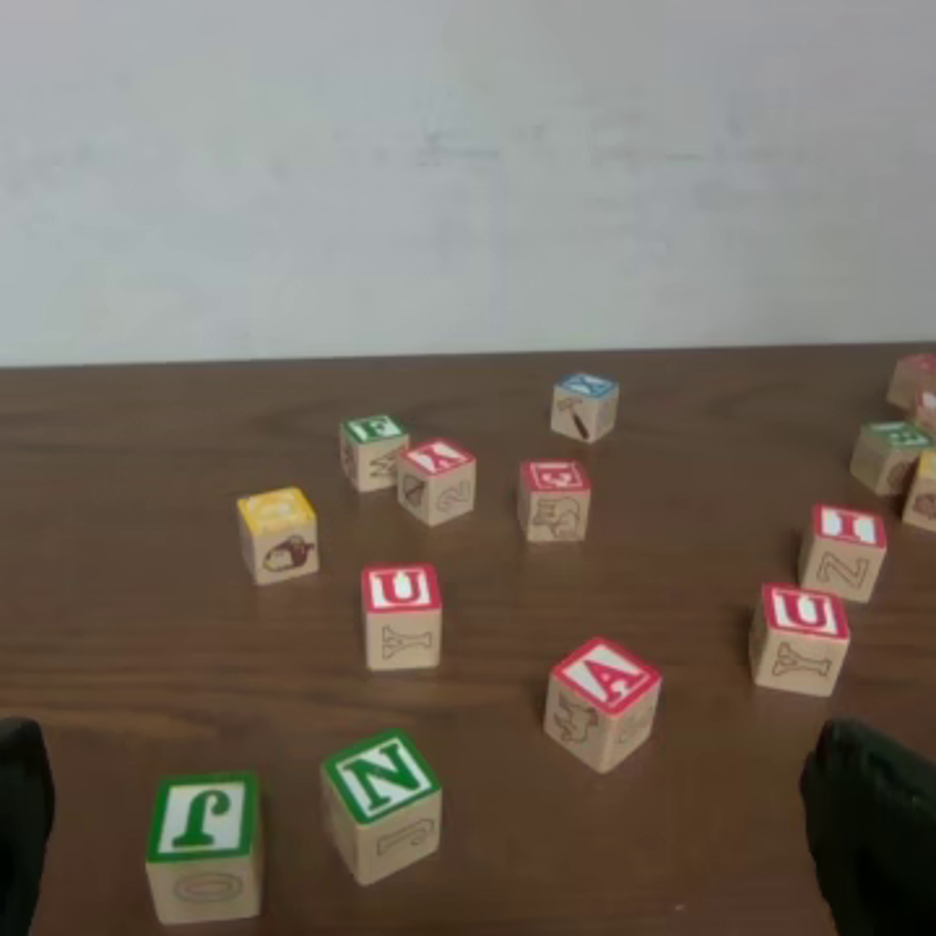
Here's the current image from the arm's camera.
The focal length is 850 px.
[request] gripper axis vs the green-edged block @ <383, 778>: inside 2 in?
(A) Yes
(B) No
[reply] (B)
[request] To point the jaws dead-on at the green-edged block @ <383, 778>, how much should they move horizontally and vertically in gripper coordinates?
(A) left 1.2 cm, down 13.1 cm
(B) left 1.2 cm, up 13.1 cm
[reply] (A)
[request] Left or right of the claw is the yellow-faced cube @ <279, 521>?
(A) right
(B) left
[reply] (B)
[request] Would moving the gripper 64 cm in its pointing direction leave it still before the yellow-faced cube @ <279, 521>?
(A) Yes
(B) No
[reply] (B)
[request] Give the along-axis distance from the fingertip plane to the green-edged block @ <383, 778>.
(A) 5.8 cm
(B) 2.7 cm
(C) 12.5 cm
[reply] (C)
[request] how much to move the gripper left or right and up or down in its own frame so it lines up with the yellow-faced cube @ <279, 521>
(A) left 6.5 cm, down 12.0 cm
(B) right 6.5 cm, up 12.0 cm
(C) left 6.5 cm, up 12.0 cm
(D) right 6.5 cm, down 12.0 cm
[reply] (A)
